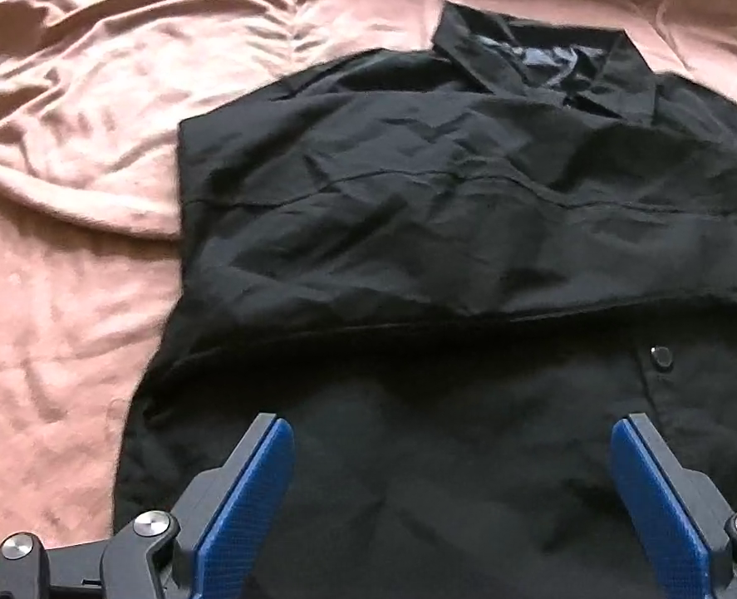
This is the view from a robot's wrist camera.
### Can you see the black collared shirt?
yes

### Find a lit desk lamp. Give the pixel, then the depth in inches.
I can't answer that: there isn't a lit desk lamp in the photo.

